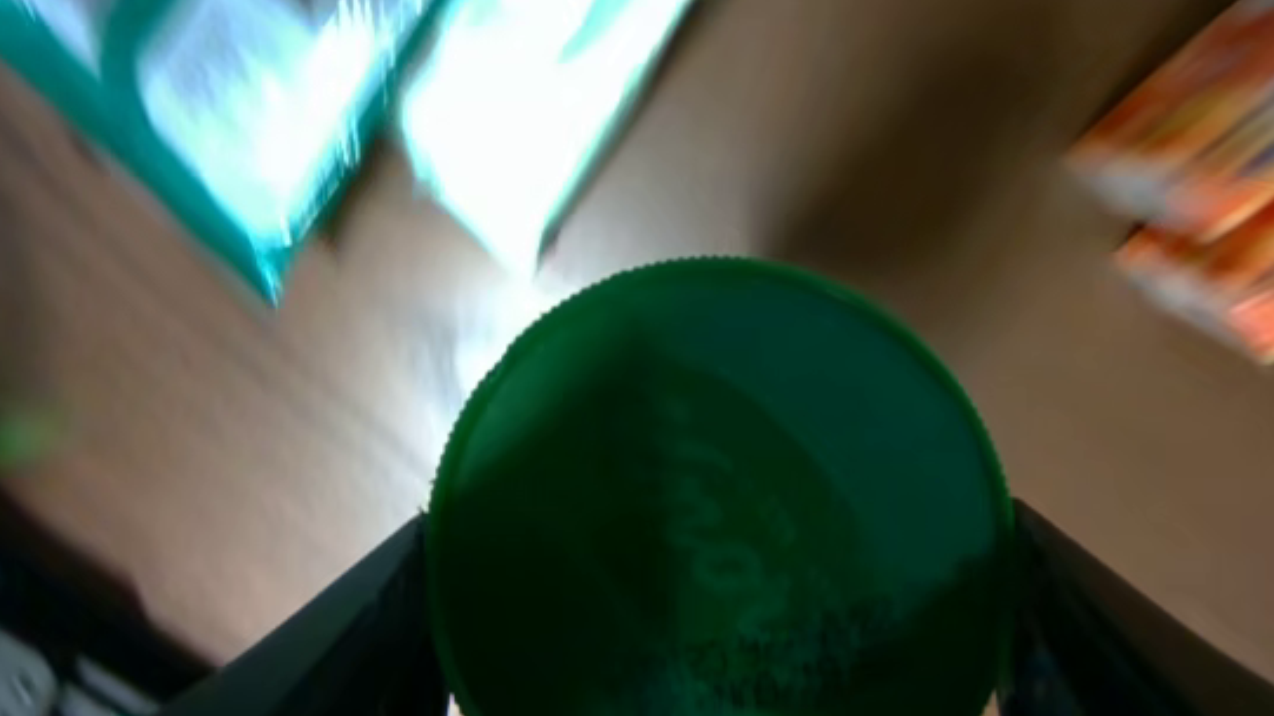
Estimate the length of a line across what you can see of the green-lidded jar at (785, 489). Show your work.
Actual size ~ 6.1 cm
Edges: (434, 492), (1003, 488)
Size in the image = sqrt((1003 - 434)**2 + (492 - 488)**2) = 569 px
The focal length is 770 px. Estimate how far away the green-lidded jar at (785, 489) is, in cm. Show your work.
Depth = focal length * actual size / size in the image = 770 * 6.1 / 569 = 8.3 cm
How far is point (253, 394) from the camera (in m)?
0.26
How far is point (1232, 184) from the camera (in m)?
0.16
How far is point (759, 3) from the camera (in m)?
0.22
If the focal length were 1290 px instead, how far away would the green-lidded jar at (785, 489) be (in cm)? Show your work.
Depth = focal length * actual size / size in the image = 1290 * 6.1 / 569 = 13.8 cm
